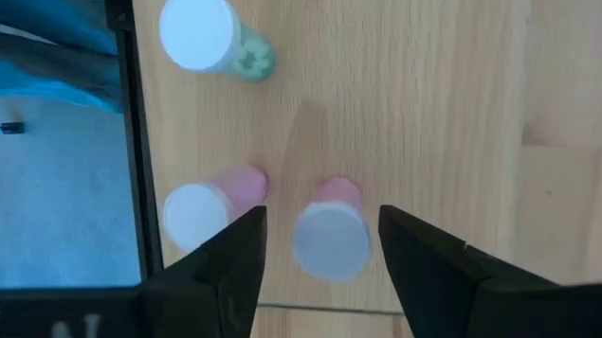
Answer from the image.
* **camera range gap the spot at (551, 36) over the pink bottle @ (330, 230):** 7.0 cm
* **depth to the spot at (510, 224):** 15.2 cm
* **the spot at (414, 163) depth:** 15.5 cm
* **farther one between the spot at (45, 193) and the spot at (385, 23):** the spot at (45, 193)
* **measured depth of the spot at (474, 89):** 14.4 cm
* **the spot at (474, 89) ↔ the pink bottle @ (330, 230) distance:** 10.2 cm
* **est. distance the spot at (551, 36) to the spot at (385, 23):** 10.4 cm
